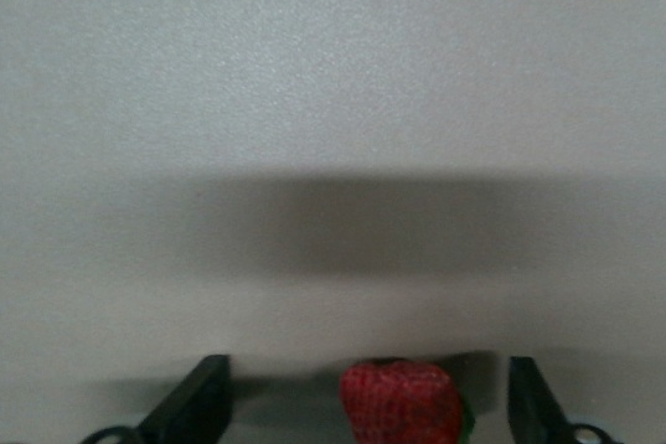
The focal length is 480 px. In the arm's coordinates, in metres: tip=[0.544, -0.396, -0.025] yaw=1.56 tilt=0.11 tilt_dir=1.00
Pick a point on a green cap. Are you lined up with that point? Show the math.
Green cap: pixel (464, 434)
Spot straight below the gripper: (370, 368)
Offset right in the image ≈ 0.025 m
Offset up in the image ≈ -0.003 m
Image right, in the arm's axes = (cos(yaw), sin(yaw)) = (cos(1.56), sin(1.56)) = (0.011, 1.000)
Image up, in the arm's axes = (-sin(yaw), cos(yaw)) = (-1.000, 0.011)
Move = offset right × image right + offset up × image up = 0.025 × (0.011, 1.000) + (-0.003) × (-1.000, 0.011) = (0.003, 0.025) m
Goal = tip + move = (0.544, -0.396) + (0.003, 0.025) = (0.547, -0.371) m
Distance to move = √(0.003² + 0.025²) = 0.025 m
Lined up (within 0.02 m)? 0.025 ≥ 0.02, so no
